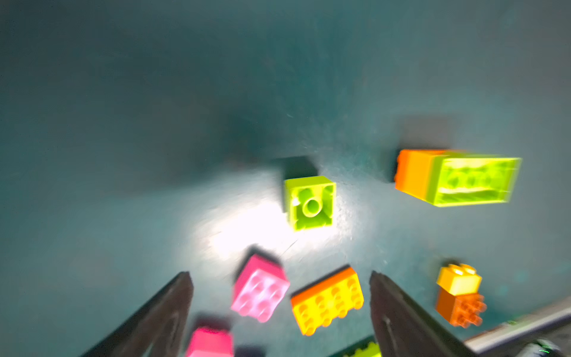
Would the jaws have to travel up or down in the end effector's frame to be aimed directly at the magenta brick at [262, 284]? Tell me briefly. Move the gripper down.
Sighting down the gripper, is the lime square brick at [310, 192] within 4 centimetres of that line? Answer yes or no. Yes
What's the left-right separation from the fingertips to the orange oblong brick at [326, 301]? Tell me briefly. Probably 3.9 centimetres to the right.
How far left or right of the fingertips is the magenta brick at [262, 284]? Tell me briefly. It's 1.5 centimetres to the left.
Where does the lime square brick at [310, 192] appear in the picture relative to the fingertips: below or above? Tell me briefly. The lime square brick at [310, 192] appears above the fingertips in the picture.
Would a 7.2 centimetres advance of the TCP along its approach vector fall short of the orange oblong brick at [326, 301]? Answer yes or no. No
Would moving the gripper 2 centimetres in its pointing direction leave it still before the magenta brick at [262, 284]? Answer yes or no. Yes
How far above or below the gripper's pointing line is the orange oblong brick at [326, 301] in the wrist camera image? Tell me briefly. 8.7 centimetres down in the tool frame.
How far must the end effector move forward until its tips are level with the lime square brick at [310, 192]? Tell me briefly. Close to 5.8 centimetres.
